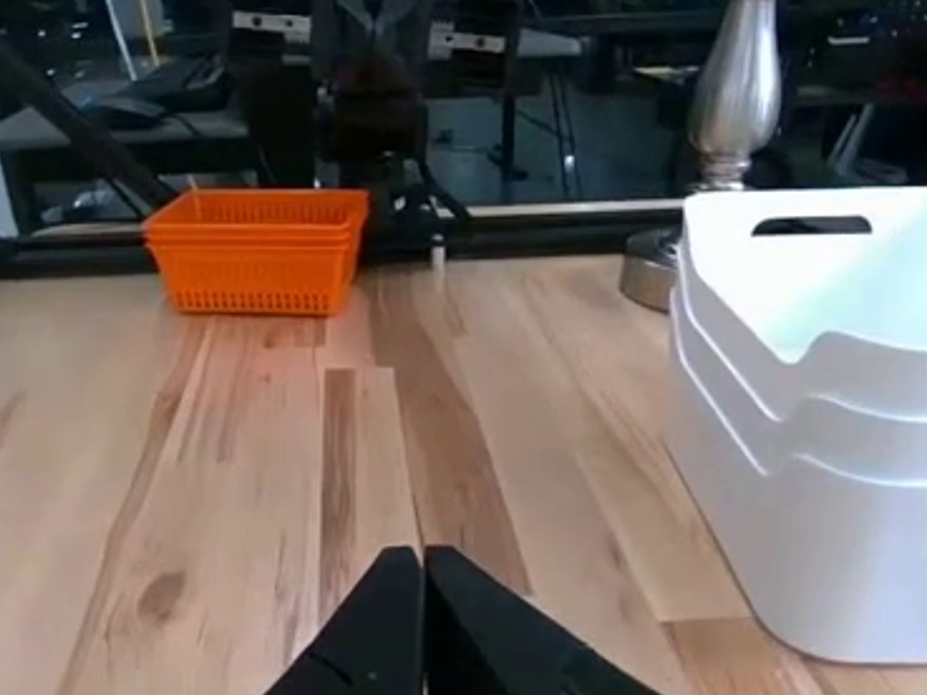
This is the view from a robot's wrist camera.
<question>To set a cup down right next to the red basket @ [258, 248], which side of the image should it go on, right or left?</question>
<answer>left</answer>
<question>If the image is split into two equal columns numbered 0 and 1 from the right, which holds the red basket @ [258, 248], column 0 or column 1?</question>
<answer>column 1</answer>
